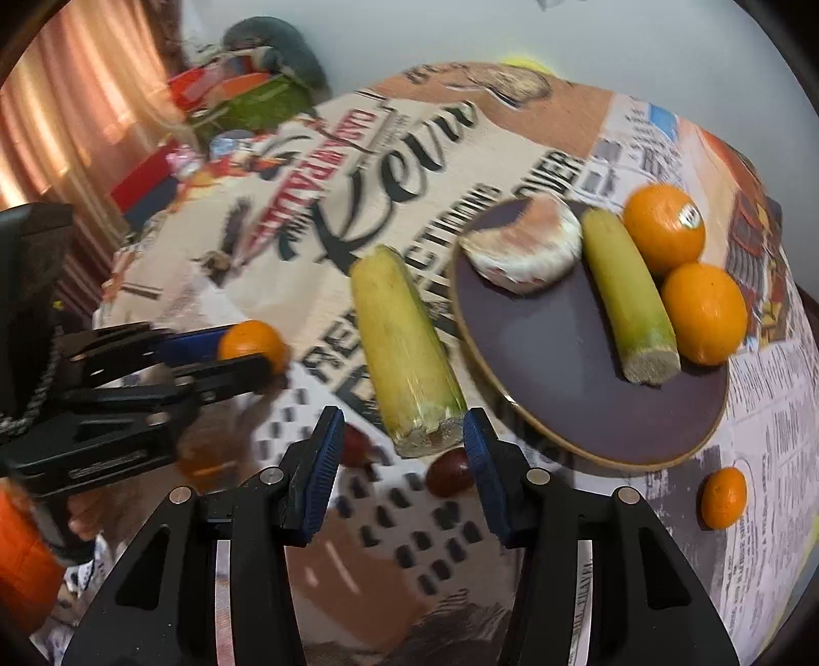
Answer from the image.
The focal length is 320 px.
Shifting my gaze from the long yellow fruit at pixel x=419, y=396 to the small orange at pixel x=649, y=211 in this shot, do my eyes move left or right? Answer: Right.
If the photo is revealed on screen with an upward wipe, which of the small orange at pixel x=649, y=211 or the long yellow fruit at pixel x=419, y=396 shows up first? Answer: The long yellow fruit.
If crop_x is updated from the small orange at pixel x=649, y=211's center x to the long yellow fruit at pixel x=419, y=396's center x, does the crop move toward the right or left? Answer: Left.
